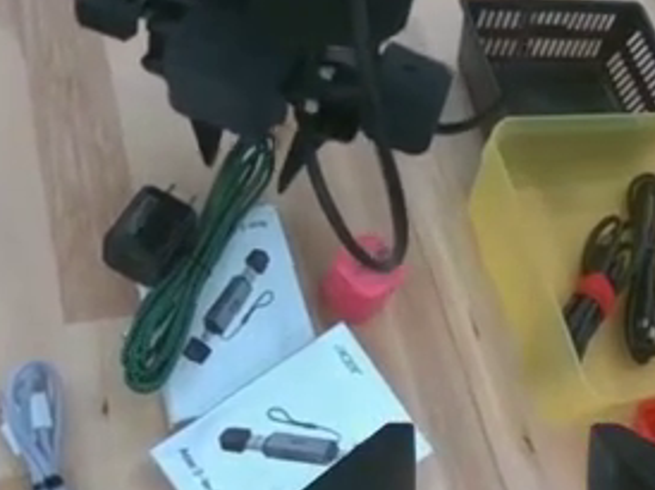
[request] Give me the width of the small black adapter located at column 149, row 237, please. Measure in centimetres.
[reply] From the image, the width of the small black adapter located at column 149, row 237 is estimated at 3.3 centimetres.
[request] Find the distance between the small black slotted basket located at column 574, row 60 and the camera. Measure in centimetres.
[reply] The small black slotted basket located at column 574, row 60 sits 60.3 centimetres from the camera.
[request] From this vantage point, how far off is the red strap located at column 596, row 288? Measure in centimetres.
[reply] In this image, the depth of the red strap located at column 596, row 288 is roughly 48.2 centimetres.
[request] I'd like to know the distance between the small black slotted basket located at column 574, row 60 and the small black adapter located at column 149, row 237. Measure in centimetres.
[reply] Measured point to point, the small black slotted basket located at column 574, row 60 and the small black adapter located at column 149, row 237 are 36.9 centimetres apart.
